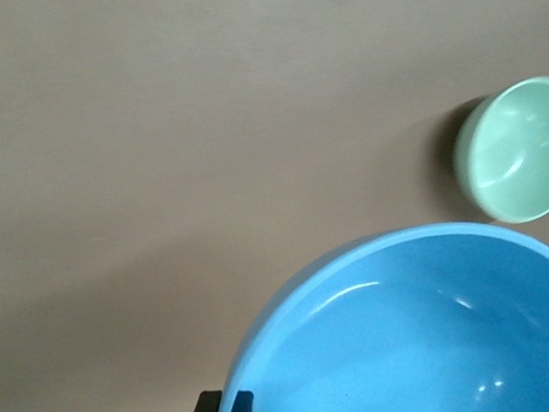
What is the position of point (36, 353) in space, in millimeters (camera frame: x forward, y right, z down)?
(397, -212, 131)

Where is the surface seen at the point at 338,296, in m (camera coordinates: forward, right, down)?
(0.184, 0.025, 0.036)

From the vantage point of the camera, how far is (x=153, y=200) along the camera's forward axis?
1.335 feet

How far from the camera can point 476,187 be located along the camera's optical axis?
0.451 m

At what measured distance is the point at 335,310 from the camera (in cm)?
18.4

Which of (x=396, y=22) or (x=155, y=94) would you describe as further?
(x=396, y=22)

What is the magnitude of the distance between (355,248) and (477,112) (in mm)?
369

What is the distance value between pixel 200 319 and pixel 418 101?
300mm

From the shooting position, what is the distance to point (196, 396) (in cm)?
45.2

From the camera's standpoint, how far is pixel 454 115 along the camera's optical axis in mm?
485

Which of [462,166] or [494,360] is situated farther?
[462,166]

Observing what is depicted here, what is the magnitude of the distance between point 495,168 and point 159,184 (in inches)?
13.32

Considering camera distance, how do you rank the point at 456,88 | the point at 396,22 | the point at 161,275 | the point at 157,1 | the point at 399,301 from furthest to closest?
the point at 456,88
the point at 396,22
the point at 161,275
the point at 157,1
the point at 399,301

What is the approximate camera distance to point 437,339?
0.617 feet

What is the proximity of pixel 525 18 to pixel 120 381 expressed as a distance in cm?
53.6

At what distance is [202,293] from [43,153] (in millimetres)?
184

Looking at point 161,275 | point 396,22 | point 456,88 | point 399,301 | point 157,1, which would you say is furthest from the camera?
point 456,88

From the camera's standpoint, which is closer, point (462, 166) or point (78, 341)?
point (78, 341)

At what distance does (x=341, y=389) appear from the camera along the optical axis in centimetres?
18.3

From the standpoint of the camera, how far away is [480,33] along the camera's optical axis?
1.570 feet

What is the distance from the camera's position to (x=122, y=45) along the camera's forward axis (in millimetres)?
379

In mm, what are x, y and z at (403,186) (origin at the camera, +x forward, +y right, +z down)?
(482, 131, -19)

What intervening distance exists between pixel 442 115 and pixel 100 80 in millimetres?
325
